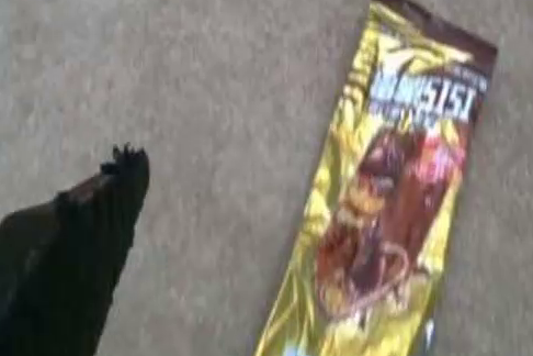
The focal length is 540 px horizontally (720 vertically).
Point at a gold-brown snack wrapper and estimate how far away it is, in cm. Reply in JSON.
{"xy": [356, 298], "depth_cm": 25.2}
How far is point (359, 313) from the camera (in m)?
0.25
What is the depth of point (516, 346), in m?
0.26
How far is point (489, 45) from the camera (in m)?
0.30
